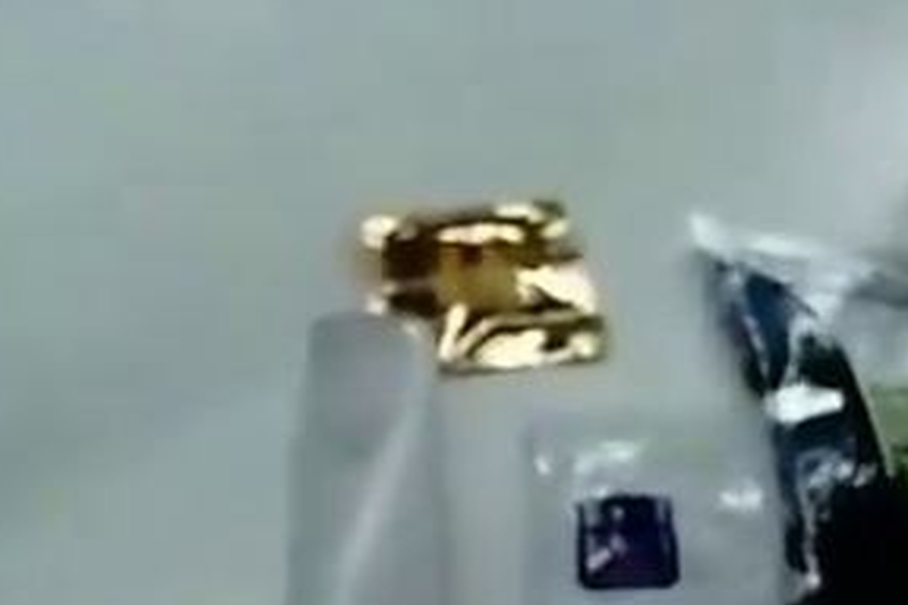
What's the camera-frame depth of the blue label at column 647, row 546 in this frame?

13.7 centimeters.

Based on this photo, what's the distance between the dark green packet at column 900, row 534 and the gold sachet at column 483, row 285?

13.2 centimeters.

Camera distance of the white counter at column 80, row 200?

22.1 centimeters.

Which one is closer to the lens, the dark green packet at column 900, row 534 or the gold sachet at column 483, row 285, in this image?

The dark green packet.

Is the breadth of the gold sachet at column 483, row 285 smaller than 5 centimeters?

No.

